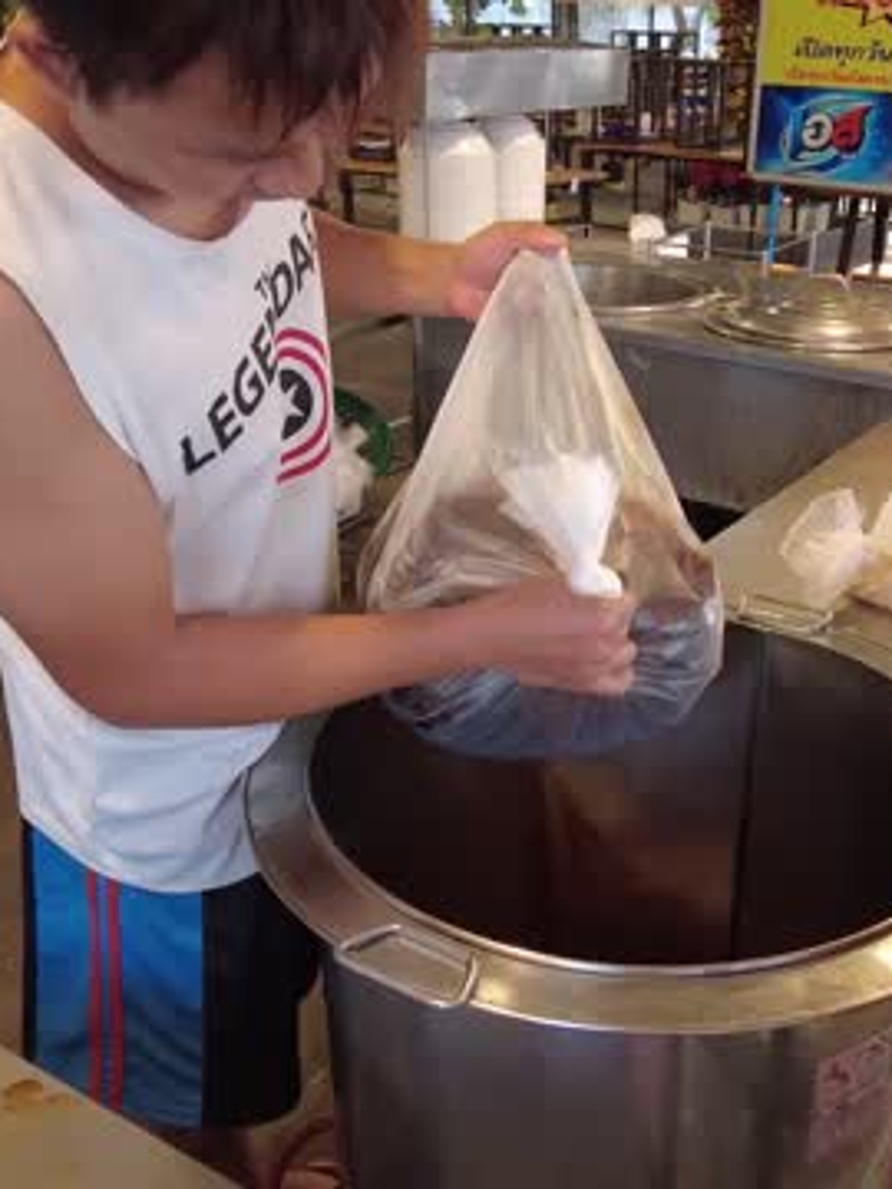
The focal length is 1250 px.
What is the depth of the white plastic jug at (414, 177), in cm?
248.0
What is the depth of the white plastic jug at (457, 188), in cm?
248.0
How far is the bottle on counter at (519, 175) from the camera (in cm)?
258.8
